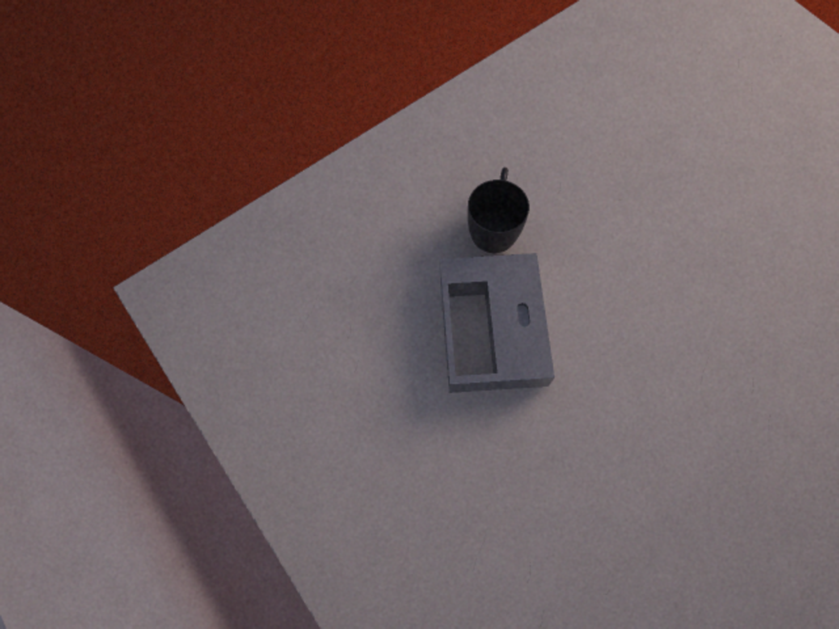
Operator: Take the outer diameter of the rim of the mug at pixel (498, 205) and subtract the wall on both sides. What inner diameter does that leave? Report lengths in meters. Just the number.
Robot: 0.081
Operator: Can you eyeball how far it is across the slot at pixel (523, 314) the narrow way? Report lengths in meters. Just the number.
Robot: 0.015
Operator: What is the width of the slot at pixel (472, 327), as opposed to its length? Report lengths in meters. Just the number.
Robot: 0.054
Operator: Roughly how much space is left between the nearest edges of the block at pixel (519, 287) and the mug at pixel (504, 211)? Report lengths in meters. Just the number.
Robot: 0.020
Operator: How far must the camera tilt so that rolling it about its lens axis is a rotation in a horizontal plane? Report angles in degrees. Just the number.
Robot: 21
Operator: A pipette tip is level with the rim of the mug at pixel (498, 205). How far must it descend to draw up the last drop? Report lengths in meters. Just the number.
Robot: 0.068
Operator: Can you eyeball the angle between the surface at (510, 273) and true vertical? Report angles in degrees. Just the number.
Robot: 90
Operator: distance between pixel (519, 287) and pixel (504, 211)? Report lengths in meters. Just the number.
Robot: 0.146
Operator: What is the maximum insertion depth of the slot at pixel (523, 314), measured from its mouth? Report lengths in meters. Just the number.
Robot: 0.008
